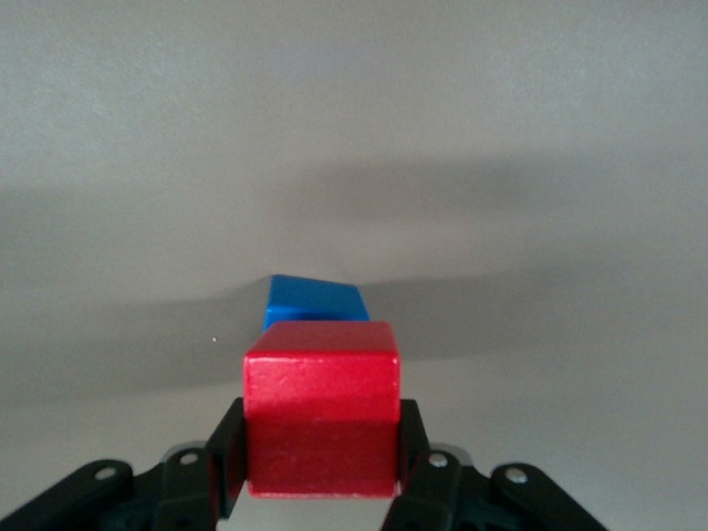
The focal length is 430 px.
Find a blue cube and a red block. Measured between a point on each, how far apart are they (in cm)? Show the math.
Blue cube: pixel (314, 301), depth ≈ 21.6 cm
Red block: pixel (321, 410), depth ≈ 14.1 cm
Offset in the image plane ≈ 3.2 cm
Depth offset = 21.6 - 14.1 = 7.5 cm
Distance = √(offset in the image plane² + depth offset²) = √(3.2² + 7.5²) = 8.2 cm
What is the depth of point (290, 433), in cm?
14.1
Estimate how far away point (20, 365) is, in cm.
23.8
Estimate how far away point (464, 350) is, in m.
0.269
